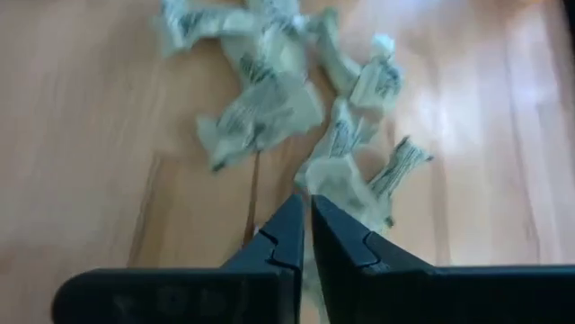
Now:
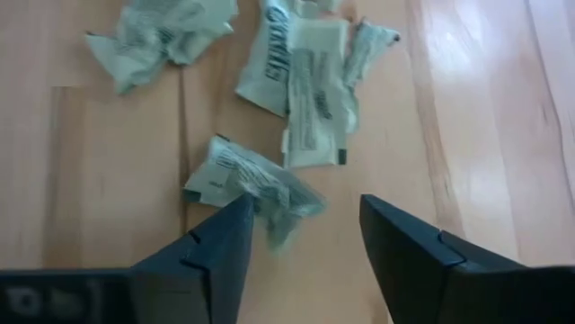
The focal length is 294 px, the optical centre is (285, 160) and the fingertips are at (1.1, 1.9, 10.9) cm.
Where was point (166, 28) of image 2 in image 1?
[263, 123]
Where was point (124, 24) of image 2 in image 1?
[230, 115]
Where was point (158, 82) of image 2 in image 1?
[240, 161]
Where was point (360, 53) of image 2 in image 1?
[402, 166]
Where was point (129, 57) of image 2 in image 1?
[228, 141]
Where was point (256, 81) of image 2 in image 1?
[313, 173]
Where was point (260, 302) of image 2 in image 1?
out of view
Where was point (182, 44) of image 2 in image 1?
[268, 136]
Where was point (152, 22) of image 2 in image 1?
[252, 116]
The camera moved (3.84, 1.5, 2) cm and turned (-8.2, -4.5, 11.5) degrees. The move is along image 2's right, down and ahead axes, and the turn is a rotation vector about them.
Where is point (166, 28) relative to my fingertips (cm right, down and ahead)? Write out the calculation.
Same point in image 1: (263, 123)
Lens distortion: small
With the camera's turn undone = (263, 123) rotated by (8.2, 4.5, -11.5) degrees = (274, 83)
Parallax in x = 274 - 166 = 108 px
Pixels from centre = 274 - 285 = -11 px
Depth = (focal length * move right - pixels from centre * move ahead) / parallax = (294 * 3.84 - (-11) * 2) / 108 = (1128.96 - (-22)) / 108 = 1150.96 / 108 = 10.7 cm
Right of the camera = (x - centre x) * depth / focal length = (166 - 285) * 10.7 / 294 = -4.3 cm
Down from the camera = (y - centre y) * depth / focal length = (28 - 160) * 10.7 / 294 = -4.8 cm
From the fingertips = (right, down, depth) - fingertips = (-4.3, -4.8, 10.7) - (1.1, 1.9, 10.9) = (-5.4, -6.7, -0.2) cm
Would closing now pinch that exact spot? no
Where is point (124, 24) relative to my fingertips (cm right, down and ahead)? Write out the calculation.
Same point in image 1: (230, 115)
Lens distortion: small
With the camera's turn undone = (230, 115) rotated by (8.2, 4.5, -11.5) degrees = (240, 82)
Parallax in x = 240 - 124 = 116 px
Pixels from centre = 240 - 285 = -45 px
Depth = (focal length * move right - pixels from centre * move ahead) / parallax = (294 * 3.84 - (-45) * 2) / 116 = (1128.96 - (-90)) / 116 = 1218.96 / 116 = 10.5 cm
Right of the camera = (x - centre x) * depth / focal length = (124 - 285) * 10.5 / 294 = -5.8 cm
Down from the camera = (y - centre y) * depth / focal length = (24 - 160) * 10.5 / 294 = -4.9 cm
From the fingertips = (right, down, depth) - fingertips = (-5.8, -4.9, 10.5) - (1.1, 1.9, 10.9) = (-6.9, -6.8, -0.4) cm
Would closing now pinch that exact spot? no
